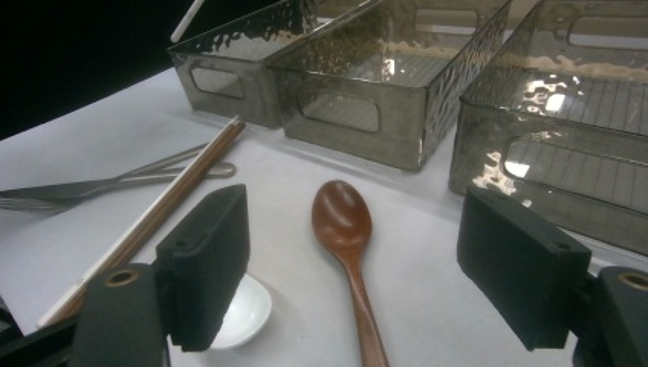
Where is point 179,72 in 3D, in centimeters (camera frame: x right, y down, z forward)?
(-17.4, -13.4, 39.9)

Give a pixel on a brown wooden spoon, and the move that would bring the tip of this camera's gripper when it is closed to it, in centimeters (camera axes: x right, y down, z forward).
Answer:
[347, 246], offset (0.7, 3.4, 10.2)

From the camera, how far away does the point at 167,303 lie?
6.6cm

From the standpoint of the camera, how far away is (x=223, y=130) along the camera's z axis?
1.136 ft

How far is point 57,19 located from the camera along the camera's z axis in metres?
0.511

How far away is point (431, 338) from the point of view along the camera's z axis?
177 mm

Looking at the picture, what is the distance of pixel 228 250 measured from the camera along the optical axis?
0.082 meters

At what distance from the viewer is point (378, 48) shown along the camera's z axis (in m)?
0.480

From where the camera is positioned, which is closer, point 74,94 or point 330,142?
point 330,142

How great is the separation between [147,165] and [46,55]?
0.359 meters

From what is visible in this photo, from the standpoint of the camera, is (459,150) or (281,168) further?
(281,168)

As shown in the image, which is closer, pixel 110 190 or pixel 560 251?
pixel 560 251

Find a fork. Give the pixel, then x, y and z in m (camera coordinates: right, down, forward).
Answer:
[83, 187], at (-0.227, 0.003, 0.312)

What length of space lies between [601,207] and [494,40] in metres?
0.232

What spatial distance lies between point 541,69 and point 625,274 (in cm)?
40.7

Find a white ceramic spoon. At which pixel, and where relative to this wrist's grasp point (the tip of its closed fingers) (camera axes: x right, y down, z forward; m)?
(239,311), offset (-0.058, 0.068, 0.083)

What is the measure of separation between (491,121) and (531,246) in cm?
15.0

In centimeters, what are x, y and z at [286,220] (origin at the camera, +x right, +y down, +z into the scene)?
(-2.9, 2.9, 25.8)

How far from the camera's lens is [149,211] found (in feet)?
0.869

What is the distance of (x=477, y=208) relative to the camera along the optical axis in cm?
9.0
